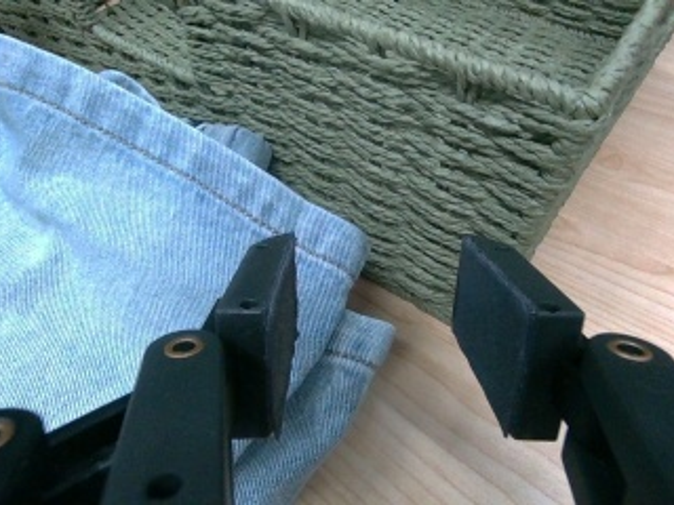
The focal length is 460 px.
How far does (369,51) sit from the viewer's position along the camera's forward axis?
13.2 cm

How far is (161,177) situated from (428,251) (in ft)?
0.33

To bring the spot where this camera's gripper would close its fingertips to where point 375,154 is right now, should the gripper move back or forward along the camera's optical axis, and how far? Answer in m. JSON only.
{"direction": "forward", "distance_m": 0.047}

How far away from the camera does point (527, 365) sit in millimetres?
76

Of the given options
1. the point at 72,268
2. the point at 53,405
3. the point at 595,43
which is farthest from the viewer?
the point at 595,43

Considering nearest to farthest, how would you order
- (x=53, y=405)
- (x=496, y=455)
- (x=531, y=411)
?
1. (x=531, y=411)
2. (x=53, y=405)
3. (x=496, y=455)

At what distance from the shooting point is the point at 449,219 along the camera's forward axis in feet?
0.52

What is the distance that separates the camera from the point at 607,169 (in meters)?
0.26

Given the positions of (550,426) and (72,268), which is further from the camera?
(72,268)

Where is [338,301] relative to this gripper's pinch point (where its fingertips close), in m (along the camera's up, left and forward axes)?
(-0.009, 0.007, 0.035)

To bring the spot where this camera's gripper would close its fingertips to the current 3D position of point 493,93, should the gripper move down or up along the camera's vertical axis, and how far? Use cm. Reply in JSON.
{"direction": "up", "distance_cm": 4.7}

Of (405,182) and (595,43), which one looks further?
(595,43)

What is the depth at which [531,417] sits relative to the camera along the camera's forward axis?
0.259 ft

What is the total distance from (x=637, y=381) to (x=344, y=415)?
0.09 m

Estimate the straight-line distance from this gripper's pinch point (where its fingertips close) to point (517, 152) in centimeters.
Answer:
5.5

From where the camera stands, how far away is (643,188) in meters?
0.25

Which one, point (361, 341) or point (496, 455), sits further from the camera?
point (496, 455)

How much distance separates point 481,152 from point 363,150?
0.146 ft

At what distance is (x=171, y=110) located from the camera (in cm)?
22.1

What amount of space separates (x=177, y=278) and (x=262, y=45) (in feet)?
0.28

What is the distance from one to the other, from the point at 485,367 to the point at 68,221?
0.450 ft

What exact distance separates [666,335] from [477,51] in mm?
217

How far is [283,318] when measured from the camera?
0.09 meters

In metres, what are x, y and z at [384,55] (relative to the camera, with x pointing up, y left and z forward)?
(0.056, -0.013, 0.130)

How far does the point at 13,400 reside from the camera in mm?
131

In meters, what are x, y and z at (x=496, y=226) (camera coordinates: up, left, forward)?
(0.008, -0.051, 0.148)

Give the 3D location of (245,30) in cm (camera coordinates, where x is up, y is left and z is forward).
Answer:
(7.7, 3.2, 15.7)
